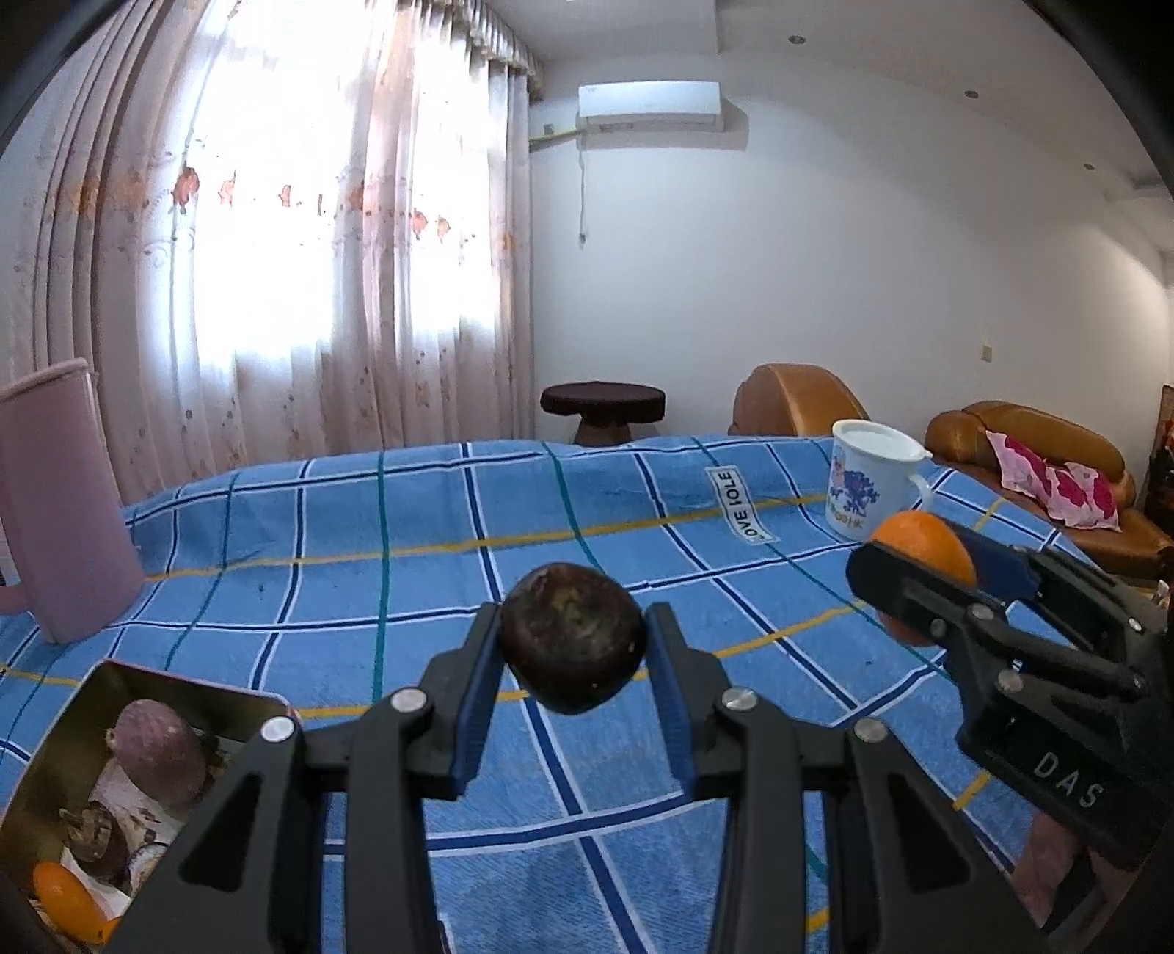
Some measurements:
In a photo editor, should I drag the orange near 919,534 right or left to bring it horizontally closer to the dark brown wrinkled fruit near 572,627?

left

If the orange near 919,534 were turned to face away from the dark brown wrinkled fruit near 572,627, which way would it face in the image, right or left?

right

